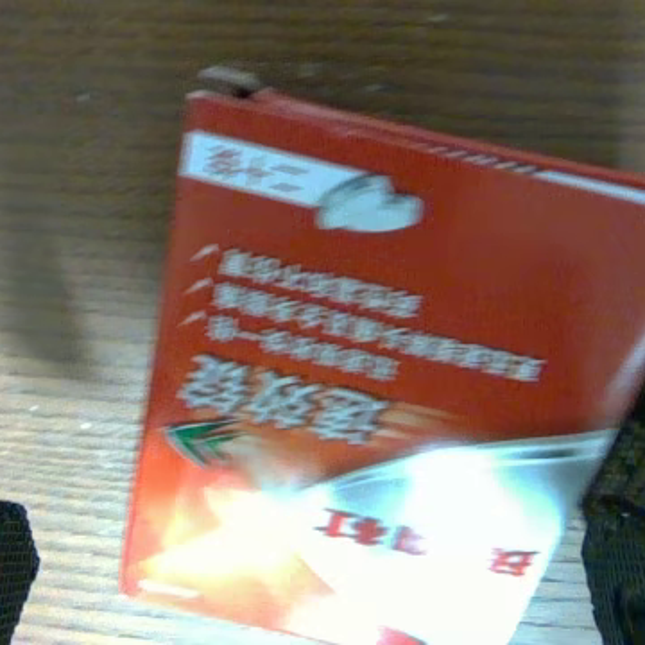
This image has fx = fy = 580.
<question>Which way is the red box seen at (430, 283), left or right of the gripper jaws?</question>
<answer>right</answer>
